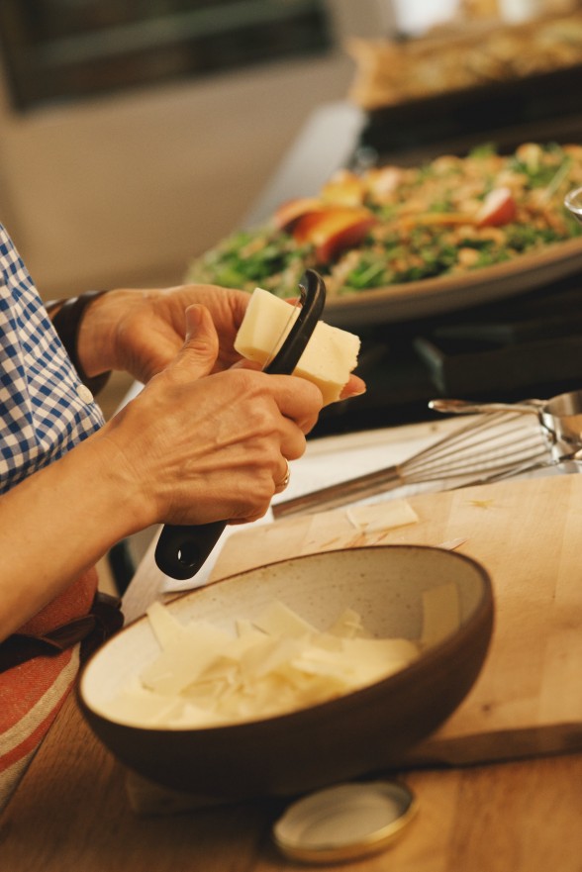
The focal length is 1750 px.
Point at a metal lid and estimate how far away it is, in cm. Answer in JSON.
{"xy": [344, 822], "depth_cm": 83.1}
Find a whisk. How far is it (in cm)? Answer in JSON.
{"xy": [449, 458], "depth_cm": 128.1}
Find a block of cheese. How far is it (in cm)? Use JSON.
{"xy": [317, 353], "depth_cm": 104.6}
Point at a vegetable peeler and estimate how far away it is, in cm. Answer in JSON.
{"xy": [283, 361], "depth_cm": 103.4}
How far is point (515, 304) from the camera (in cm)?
147.7
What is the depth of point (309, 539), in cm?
114.6
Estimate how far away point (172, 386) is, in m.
1.036
